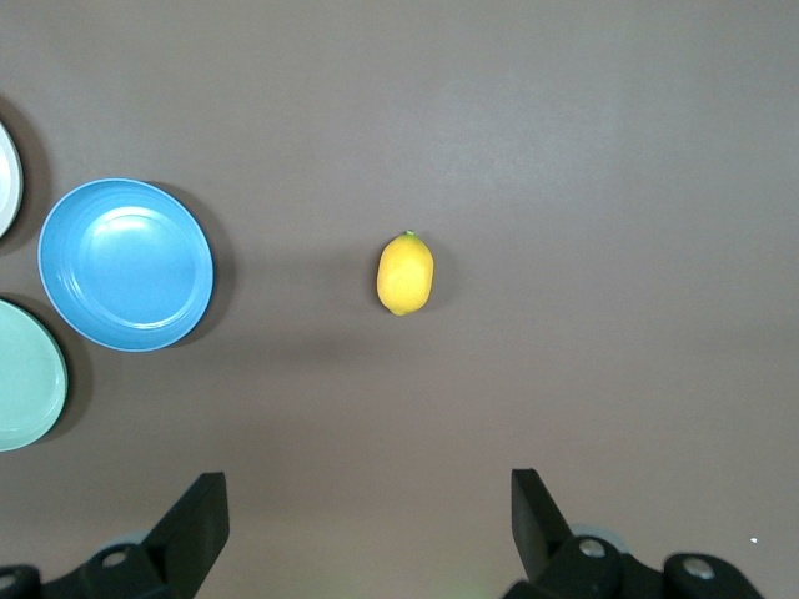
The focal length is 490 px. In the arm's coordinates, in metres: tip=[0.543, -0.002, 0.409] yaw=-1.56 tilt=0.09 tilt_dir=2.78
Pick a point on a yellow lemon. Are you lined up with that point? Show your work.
Yellow lemon: pixel (406, 261)
Where the gripper would land: (399, 292)
Gap right in the picture ≈ 0.007 m
Gap up in the picture ≈ 0.033 m
Picture right, in the arm's axes = (cos(yaw), sin(yaw)) = (cos(-1.56), sin(-1.56)) = (0.011, -1.000)
Picture up, in the arm's axes = (-sin(yaw), cos(yaw)) = (1.000, 0.011)
Move = gap right × picture right + gap up × picture up = 0.007 × (0.011, -1.000) + 0.033 × (1.000, 0.011) = (0.033, -0.007) m
New position = tip + move = (0.543, -0.002) + (0.033, -0.007) = (0.576, -0.009) m
Length of the move = √(0.033² + (-0.007)²) = 0.034 m
Lined up (within 0.02 m)? 0.034 ≥ 0.02, so no
